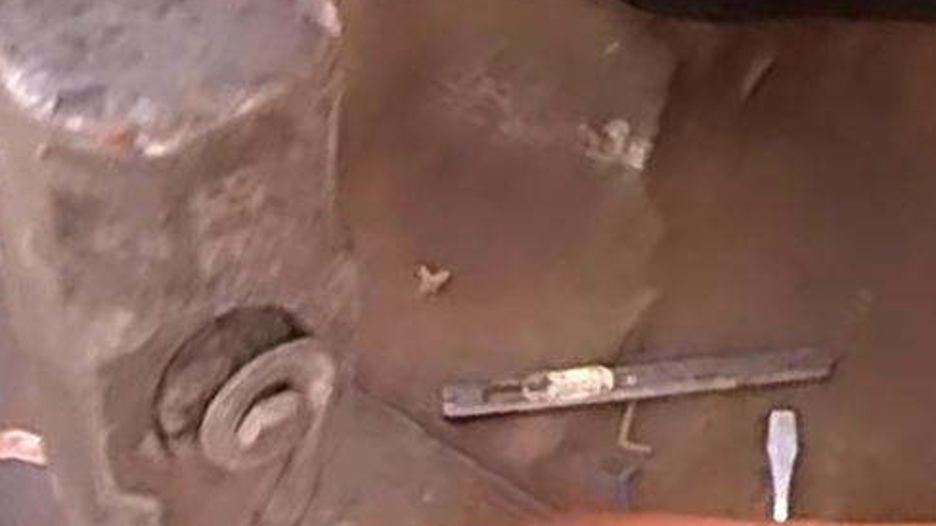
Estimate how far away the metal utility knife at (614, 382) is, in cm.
47.1
